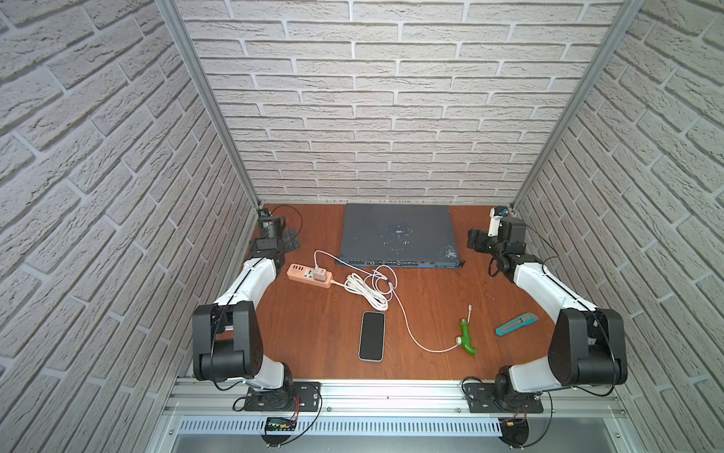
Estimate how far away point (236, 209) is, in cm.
111.7
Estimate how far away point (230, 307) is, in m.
0.470
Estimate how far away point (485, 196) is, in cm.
123.8
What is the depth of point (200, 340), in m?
0.441
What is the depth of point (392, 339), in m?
0.857
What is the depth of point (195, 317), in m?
0.445
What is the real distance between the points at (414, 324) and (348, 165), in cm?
65.7
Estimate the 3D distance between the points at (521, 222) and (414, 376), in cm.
52.7
